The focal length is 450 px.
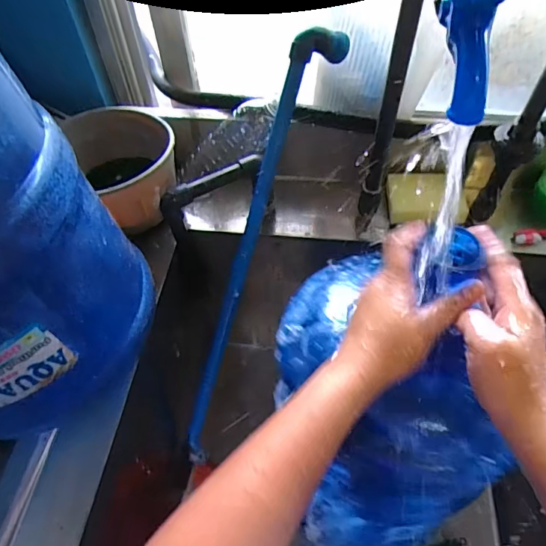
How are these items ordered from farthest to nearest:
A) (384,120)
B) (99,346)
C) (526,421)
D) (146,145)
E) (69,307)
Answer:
(146,145), (384,120), (99,346), (69,307), (526,421)

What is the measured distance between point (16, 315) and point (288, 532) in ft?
0.829

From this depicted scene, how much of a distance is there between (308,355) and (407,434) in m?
0.108

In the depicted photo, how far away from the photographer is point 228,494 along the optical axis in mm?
291

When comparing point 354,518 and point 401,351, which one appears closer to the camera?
point 401,351

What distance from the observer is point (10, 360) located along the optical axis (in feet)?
1.176

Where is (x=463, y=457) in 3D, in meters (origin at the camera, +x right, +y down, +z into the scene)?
(0.156, 0.151, 0.371)

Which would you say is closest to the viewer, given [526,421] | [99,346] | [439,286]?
[526,421]

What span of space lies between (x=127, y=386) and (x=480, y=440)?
0.352 metres

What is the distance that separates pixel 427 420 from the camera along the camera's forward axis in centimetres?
36.8

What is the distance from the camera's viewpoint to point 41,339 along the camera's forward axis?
36.5cm

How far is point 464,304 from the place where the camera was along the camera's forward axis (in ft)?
1.104

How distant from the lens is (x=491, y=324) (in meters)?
0.314

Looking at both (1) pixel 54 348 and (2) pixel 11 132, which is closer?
(2) pixel 11 132

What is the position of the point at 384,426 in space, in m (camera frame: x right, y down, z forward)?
(0.092, 0.127, 0.376)

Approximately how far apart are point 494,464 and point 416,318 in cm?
14.6

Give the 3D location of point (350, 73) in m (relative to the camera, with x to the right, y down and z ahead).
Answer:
(0.097, -0.250, 0.569)

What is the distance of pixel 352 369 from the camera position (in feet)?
1.108

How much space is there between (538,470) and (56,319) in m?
0.365

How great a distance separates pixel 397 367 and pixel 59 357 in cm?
28.0

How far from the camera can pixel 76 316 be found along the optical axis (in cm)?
38.4

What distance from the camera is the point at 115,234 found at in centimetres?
44.4

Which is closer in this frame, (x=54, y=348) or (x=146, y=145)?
(x=54, y=348)
